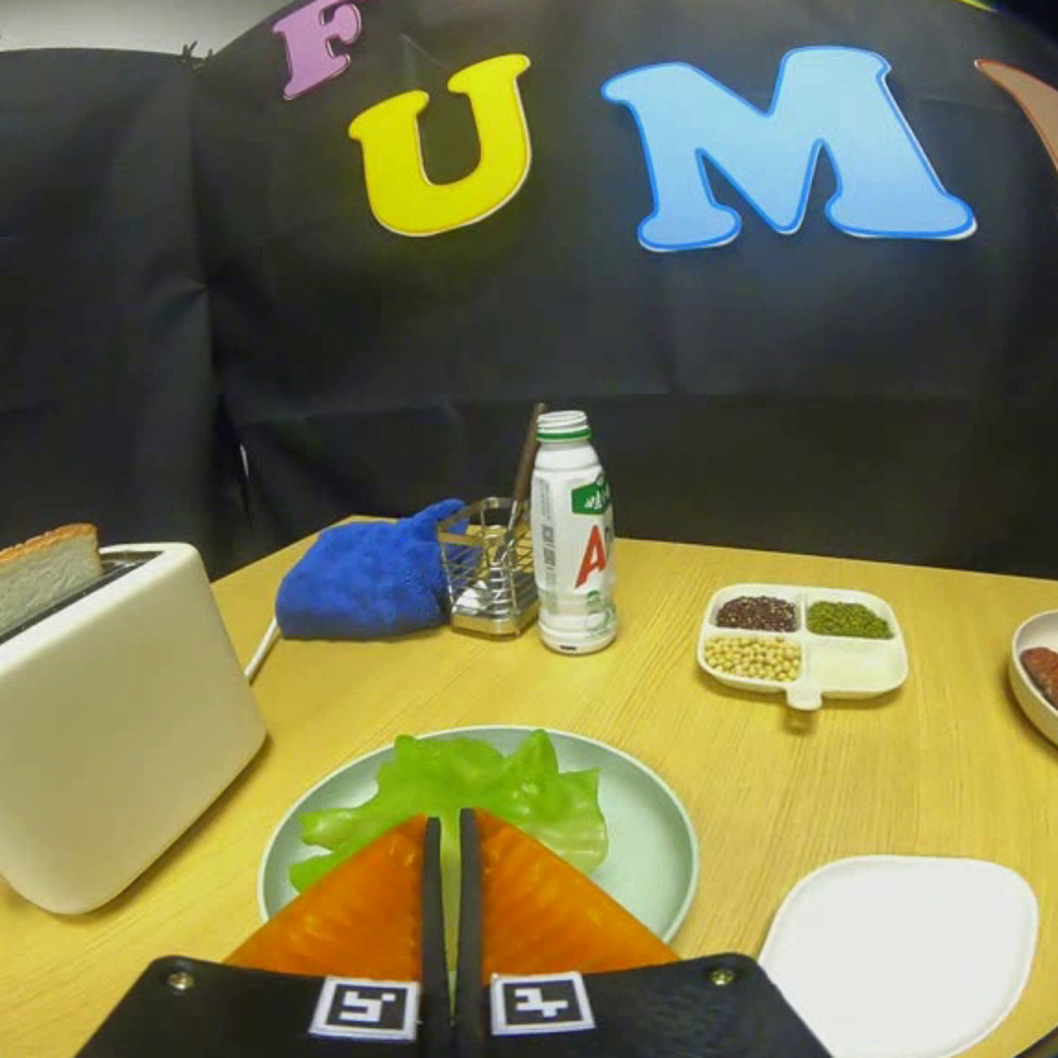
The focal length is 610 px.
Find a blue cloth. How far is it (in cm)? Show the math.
Position in the image: (367, 579)
Edges: (274, 601), (440, 564)
Span in the image = sqrt((440 - 274)^2 + (601 - 564)^2) = 170 px
Actual span ≈ 15.9 cm
Distance from the camera = focal length * actual span / span in the image = 610 * 15.9 / 170 = 57.1 cm
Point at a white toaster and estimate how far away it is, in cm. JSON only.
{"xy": [65, 746], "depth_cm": 23.5}
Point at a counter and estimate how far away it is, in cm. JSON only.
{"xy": [922, 779], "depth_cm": 25.7}
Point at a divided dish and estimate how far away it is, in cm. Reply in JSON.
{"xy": [803, 640], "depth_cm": 40.4}
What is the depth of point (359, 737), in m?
0.402
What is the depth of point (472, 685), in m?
0.456
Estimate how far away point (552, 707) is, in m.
0.417
